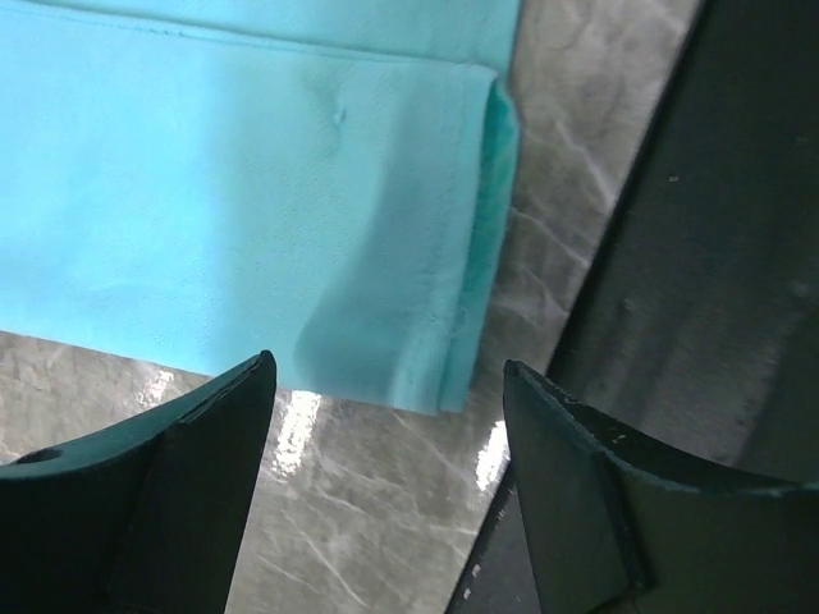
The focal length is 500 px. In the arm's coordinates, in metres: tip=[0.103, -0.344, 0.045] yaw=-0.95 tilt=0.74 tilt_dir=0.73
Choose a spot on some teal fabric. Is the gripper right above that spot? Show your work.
Teal fabric: at (220, 195)
Spot straight below the gripper: (400, 347)
Gap right in the image: about -0.064 m
Gap up in the image: about 0.053 m
Image right, in the arm's axes = (cos(yaw), sin(yaw)) = (cos(-0.95), sin(-0.95)) = (0.582, -0.813)
Image up, in the arm's axes = (-sin(yaw), cos(yaw)) = (0.813, 0.582)
Move = gap right * image right + gap up * image up = -0.064 * (0.582, -0.813) + 0.053 * (0.813, 0.582) = (0.006, 0.083) m
Goal = tip + move = (0.103, -0.344) + (0.006, 0.083) = (0.109, -0.261) m
Length of the move = sqrt(0.006^2 + 0.083^2) = 0.083 m
Lined up (within 0.02 m)? 0.083 >= 0.02, so no
